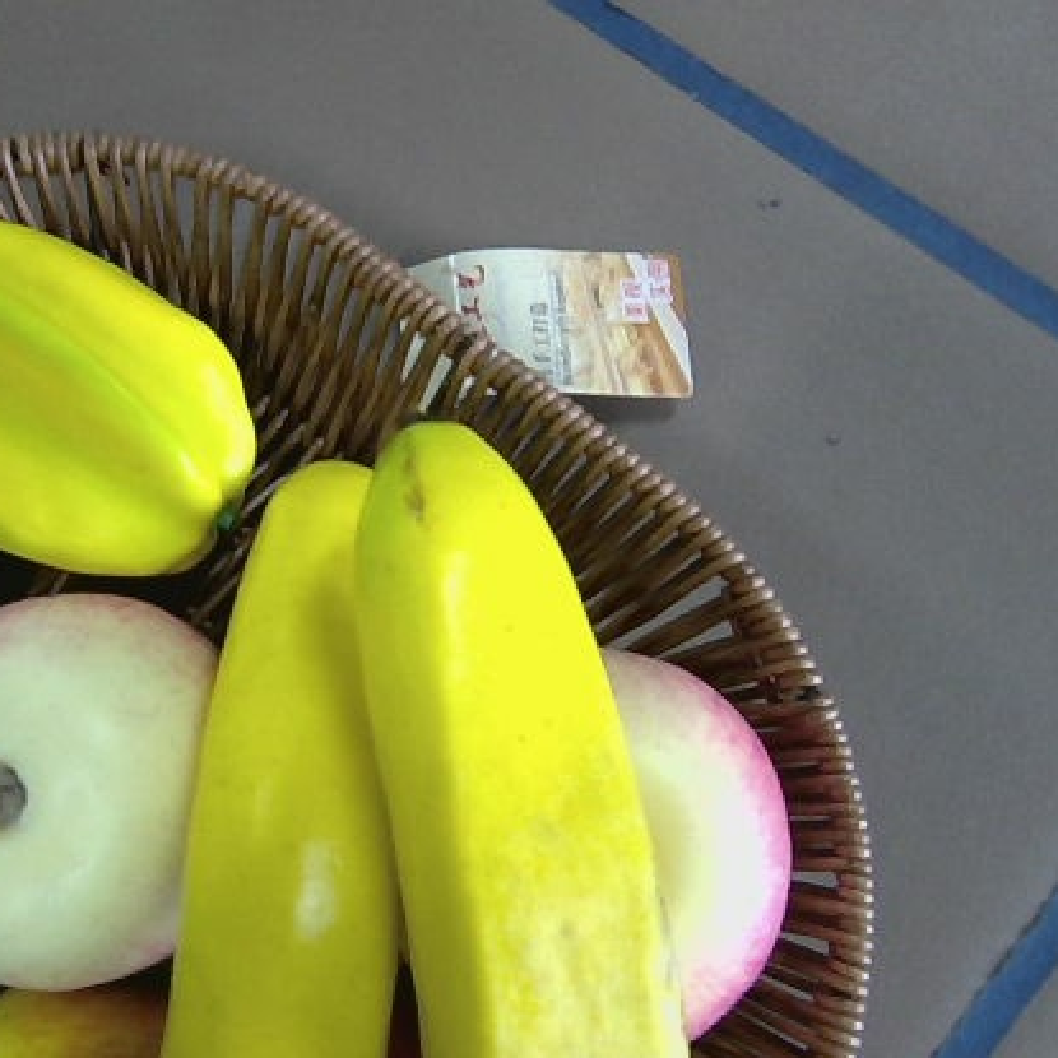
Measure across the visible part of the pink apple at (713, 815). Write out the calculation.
True size ≈ 5.9 cm
Edges: (681, 669), (751, 985)
Size in pixels = sqrt((751 - 681)^2 + (985 - 669)^2) = 324 px
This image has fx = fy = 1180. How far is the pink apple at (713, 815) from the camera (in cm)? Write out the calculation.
Depth = focal length * true size / size in pixels = 1180 * 5.9 / 324 = 21.5 cm
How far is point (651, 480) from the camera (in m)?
0.252
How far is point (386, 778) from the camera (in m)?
0.180
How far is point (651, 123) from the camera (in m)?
0.310
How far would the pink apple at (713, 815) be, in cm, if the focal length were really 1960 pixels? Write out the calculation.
Depth = focal length * true size / size in pixels = 1960 * 5.9 / 324 = 35.7 cm
